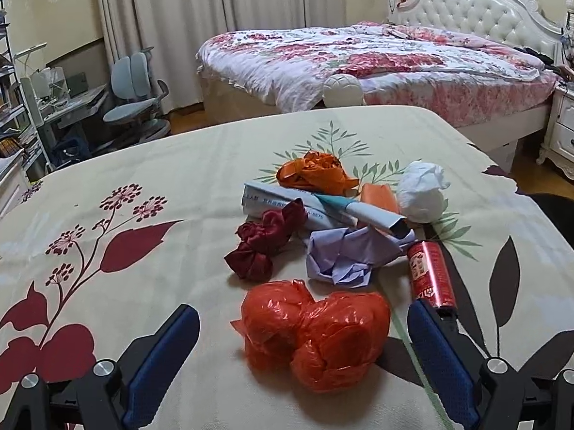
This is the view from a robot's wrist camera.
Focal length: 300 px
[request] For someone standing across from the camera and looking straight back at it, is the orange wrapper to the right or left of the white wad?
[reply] right
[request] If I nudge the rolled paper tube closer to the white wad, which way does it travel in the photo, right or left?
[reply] right
